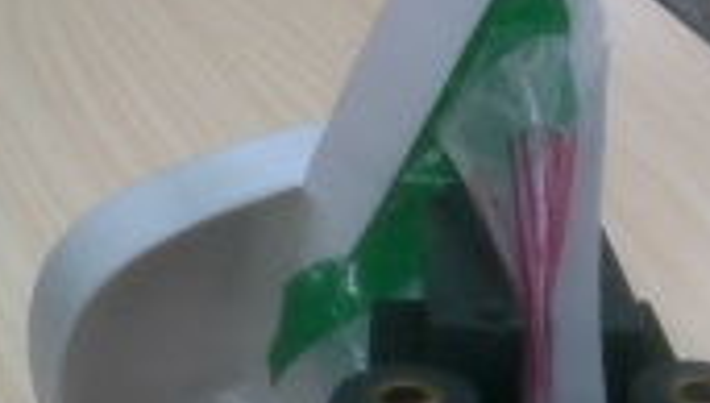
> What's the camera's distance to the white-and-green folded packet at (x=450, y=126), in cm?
10.3 cm
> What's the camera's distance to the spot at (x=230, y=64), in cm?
41.8 cm
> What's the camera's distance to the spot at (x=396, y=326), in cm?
8.8 cm
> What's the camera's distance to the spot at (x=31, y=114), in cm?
37.7 cm
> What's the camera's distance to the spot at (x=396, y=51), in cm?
11.1 cm
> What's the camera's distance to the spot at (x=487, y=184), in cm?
9.4 cm
